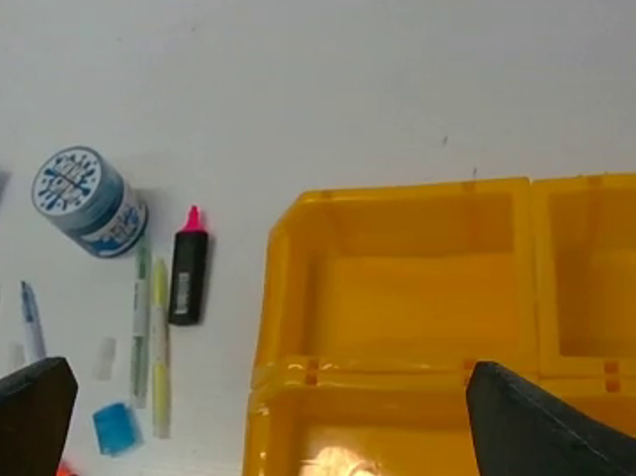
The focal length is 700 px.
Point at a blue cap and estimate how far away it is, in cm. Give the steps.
Location: (114, 425)
Endpoints: (106, 406), (122, 451)
Apparent size = √((122 − 106)² + (451 − 406)²) = 48 px
Actual size ≈ 3.6 cm
Depth = focal length × actual size ÷ apparent size = 700 × 3.6 ÷ 48 = 52.5 cm
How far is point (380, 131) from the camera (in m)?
0.542
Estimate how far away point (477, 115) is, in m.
0.523
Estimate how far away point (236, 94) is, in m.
0.601
